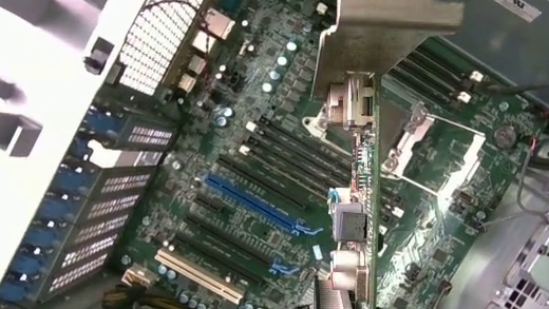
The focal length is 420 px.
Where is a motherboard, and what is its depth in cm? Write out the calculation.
Pixel: (230, 229)
Edges: (185, 98), (464, 257)
Span in the image = sqrt((464 - 185)^2 + (257 - 98)^2) = 321 px
Real span: about 29.2 cm
Depth = focal length * real span / span in the image = 420 * 29.2 / 321 = 38.2 cm
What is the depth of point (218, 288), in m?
0.373
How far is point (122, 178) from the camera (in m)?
0.310
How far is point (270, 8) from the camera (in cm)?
36.1
